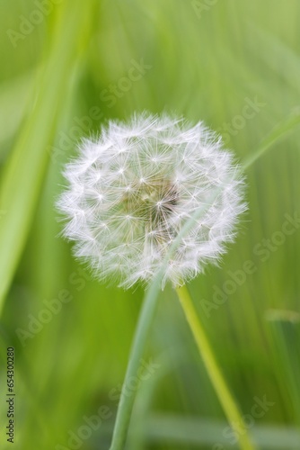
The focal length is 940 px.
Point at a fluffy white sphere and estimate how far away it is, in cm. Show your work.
Position in the image: (151, 198)
Edge pixels: (65, 227), (237, 171)
Apparent size = √((237 - 65)² + (227 - 171)²) = 181 px
True size ≈ 4.3 cm
Depth = focal length × true size / apparent size = 940 × 4.3 / 181 = 22.3 cm
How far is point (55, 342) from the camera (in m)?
0.277
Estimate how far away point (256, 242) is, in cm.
28.4
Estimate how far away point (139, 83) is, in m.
0.286
